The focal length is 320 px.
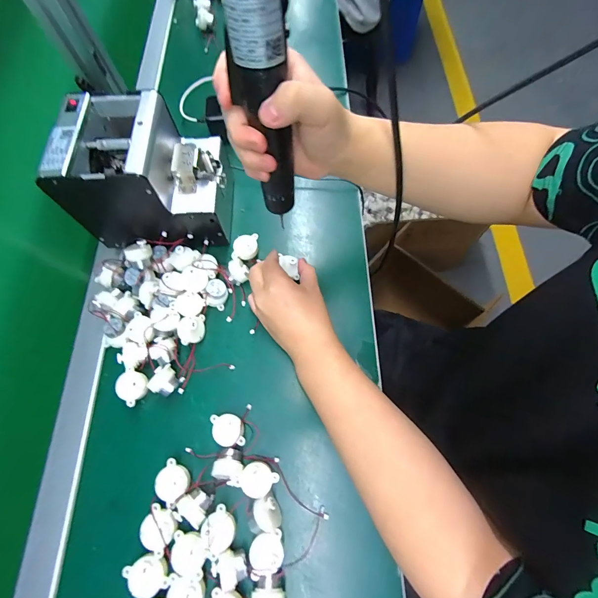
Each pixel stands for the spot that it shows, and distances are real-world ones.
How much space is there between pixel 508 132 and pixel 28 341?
1062mm

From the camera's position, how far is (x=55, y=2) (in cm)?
36.2

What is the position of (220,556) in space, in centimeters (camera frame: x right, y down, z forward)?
(-7.6, 24.9, 30.7)

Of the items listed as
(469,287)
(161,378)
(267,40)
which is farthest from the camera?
(469,287)

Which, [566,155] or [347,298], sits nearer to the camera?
[566,155]

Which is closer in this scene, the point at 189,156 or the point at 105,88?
the point at 189,156

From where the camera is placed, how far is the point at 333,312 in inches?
19.58

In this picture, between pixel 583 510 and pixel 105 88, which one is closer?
pixel 583 510

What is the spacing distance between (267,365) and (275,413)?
0.057m

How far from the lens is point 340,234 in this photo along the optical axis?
20.57 inches

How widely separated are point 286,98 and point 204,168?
0.219 meters

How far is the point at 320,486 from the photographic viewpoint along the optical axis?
1.150 feet

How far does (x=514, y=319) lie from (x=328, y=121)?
26.6 centimetres

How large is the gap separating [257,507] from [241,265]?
0.273 metres

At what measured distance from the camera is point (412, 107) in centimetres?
219.7

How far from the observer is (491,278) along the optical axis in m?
1.076

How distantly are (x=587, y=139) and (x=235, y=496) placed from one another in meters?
0.485

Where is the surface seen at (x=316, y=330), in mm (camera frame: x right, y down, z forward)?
(19, 35, 348)

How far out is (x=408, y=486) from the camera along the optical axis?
27.7 cm

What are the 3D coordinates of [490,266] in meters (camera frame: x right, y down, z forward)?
(0.639, -0.108, 1.064)

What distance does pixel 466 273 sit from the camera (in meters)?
1.095

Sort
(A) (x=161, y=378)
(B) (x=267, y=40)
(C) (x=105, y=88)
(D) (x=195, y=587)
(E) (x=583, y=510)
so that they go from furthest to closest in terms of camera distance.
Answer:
(C) (x=105, y=88)
(A) (x=161, y=378)
(D) (x=195, y=587)
(E) (x=583, y=510)
(B) (x=267, y=40)

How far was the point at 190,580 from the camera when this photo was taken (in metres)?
0.298
